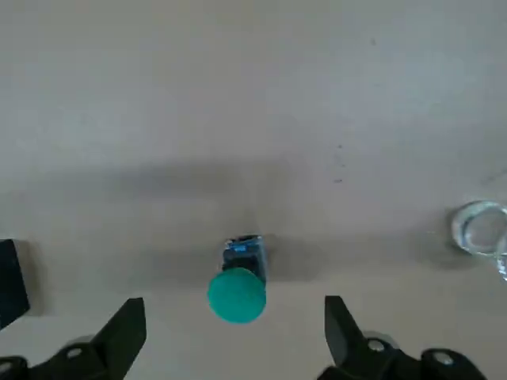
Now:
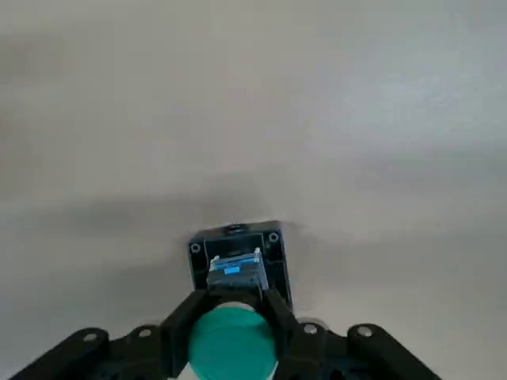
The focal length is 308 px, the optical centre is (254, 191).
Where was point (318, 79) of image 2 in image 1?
[28, 118]
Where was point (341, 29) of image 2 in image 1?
[43, 74]
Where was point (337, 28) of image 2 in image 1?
[40, 74]
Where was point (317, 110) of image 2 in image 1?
[30, 146]
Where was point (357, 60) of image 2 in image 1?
[59, 103]
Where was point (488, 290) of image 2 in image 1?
[183, 310]
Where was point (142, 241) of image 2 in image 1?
out of view
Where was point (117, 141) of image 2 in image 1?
out of view
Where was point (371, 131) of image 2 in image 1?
[75, 167]
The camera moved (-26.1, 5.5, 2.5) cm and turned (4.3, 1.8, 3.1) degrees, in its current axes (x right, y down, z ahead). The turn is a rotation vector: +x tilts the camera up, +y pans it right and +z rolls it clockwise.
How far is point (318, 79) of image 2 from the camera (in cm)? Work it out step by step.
Match in image 1: (28, 118)
Lens distortion: small
With the camera's turn undone = (28, 118) rotated by (-4.3, -1.8, -3.1) degrees = (13, 153)
Shift in x = 13 - 318 = -305 px
Pixels from centre = 13 - 254 = -241 px
Depth = (focal length * move right - pixels from centre * move ahead) / shift = (308 * (-26.1) - (-241) * 2.5) / (-305) = (-8038.8 - (-602.5)) / (-305) = -7436.3 / (-305) = 24.4 cm
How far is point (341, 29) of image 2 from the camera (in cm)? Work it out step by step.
Match in image 1: (43, 74)
Lens distortion: small
With the camera's turn undone = (43, 74) rotated by (-4.3, -1.8, -3.1) degrees = (28, 109)
Shift in x = 28 - 341 = -313 px
Pixels from centre = 28 - 254 = -226 px
Depth = (focal length * move right - pixels from centre * move ahead) / shift = (308 * (-26.1) - (-226) * 2.5) / (-313) = (-8038.8 - (-565)) / (-313) = -7473.8 / (-313) = 23.9 cm
